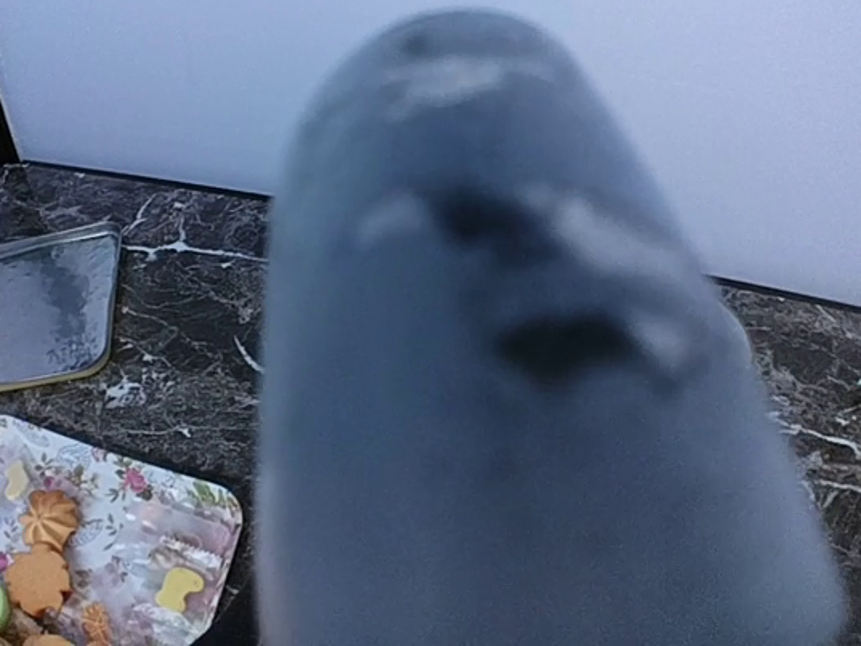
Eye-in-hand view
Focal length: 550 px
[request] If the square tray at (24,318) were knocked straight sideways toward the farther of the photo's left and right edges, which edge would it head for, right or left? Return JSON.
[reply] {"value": "right"}
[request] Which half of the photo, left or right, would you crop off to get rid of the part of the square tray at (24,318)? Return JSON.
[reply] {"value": "left"}
